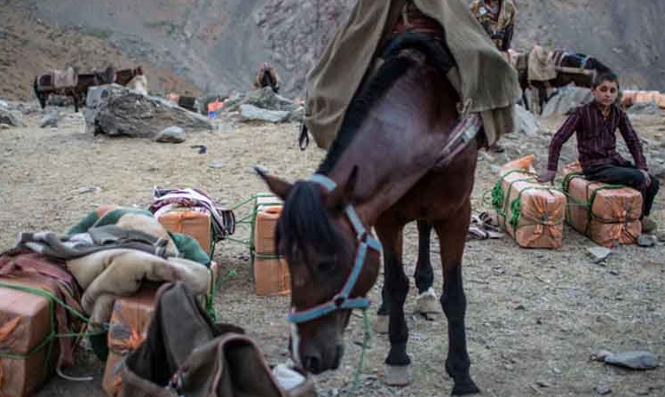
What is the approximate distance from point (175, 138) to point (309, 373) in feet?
23.7

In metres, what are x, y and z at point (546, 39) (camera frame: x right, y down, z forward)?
(10.00, -7.43, 26.86)

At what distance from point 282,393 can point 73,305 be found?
1369mm

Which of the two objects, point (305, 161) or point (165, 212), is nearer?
point (165, 212)

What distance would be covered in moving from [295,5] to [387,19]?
98.9 feet

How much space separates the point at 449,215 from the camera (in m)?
2.73

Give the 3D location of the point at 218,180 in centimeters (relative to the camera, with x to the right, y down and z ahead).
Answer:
(-132, -21, 671)

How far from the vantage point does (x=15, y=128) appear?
10.3 m

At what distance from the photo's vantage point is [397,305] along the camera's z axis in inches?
120

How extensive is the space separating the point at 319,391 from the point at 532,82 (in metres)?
10.2

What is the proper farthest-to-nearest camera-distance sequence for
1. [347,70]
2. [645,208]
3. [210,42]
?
[210,42]
[645,208]
[347,70]

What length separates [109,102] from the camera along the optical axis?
9258 millimetres

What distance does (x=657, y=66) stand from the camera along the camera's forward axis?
26.2m

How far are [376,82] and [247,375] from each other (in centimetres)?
127

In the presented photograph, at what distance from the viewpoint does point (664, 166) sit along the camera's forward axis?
6966 mm

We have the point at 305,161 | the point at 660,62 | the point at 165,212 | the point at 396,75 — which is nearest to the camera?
the point at 396,75

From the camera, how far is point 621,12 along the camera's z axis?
27.5m

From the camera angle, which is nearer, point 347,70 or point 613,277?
point 347,70

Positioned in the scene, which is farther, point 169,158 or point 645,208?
point 169,158

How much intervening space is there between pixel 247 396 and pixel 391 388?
1.14 meters

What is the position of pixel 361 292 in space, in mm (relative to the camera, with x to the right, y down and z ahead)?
(105, 337, 2083)

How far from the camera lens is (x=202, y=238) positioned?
381 centimetres

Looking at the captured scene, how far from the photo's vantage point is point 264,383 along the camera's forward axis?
6.48 ft
